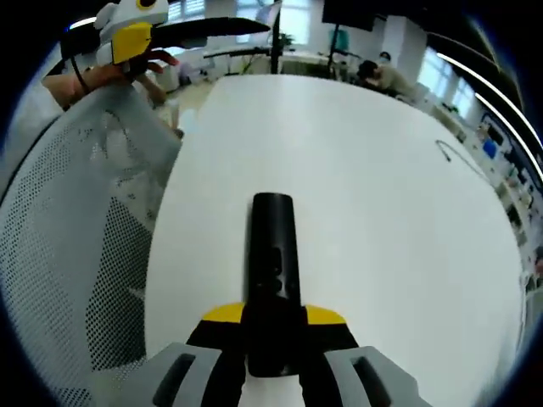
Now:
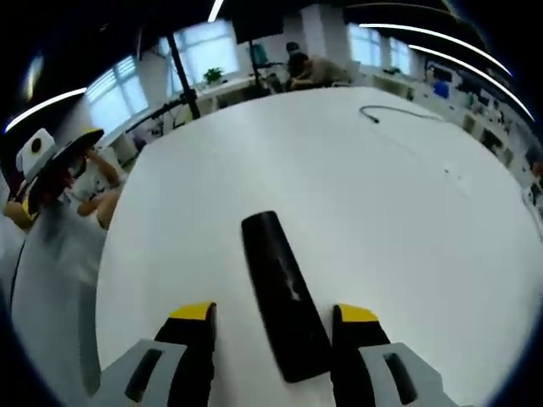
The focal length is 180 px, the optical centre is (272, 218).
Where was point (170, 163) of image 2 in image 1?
[271, 105]
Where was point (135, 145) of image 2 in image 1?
[178, 79]
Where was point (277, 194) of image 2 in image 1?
[398, 188]
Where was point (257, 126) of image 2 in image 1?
[360, 113]
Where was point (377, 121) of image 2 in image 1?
[449, 160]
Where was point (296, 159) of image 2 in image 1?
[404, 164]
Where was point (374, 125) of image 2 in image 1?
[446, 163]
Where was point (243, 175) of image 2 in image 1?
[366, 155]
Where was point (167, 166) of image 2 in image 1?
[267, 107]
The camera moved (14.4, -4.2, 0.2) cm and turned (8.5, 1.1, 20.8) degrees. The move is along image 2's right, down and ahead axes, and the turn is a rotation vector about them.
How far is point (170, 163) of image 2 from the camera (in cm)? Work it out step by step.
Same point in image 1: (271, 105)
Lens distortion: too large to triangulate
Depth by eye ≈ 34.1 cm
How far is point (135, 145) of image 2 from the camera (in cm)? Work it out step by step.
Same point in image 1: (178, 79)
Lens distortion: too large to triangulate
Depth by eye ≈ 283.9 cm
